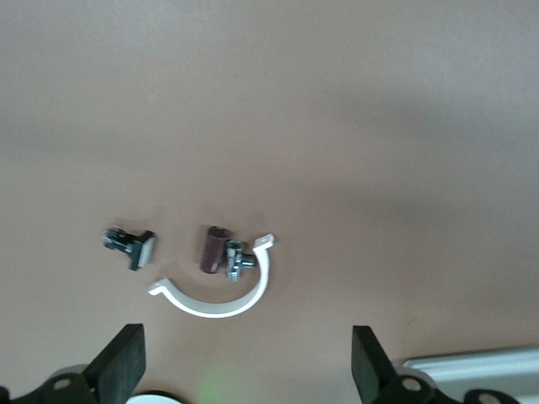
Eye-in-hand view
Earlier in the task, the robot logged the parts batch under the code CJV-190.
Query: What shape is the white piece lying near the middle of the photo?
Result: It is curved like a hook or the letter C.
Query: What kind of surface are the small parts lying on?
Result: A plain, smooth beige surface
Query: Are my fingertips within 50 centimeters of the small black-and-white clip at <131, 245>?
Result: yes
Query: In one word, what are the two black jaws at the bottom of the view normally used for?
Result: Gripping
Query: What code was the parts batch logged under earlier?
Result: The parts batch was logged under the code CJV-190.
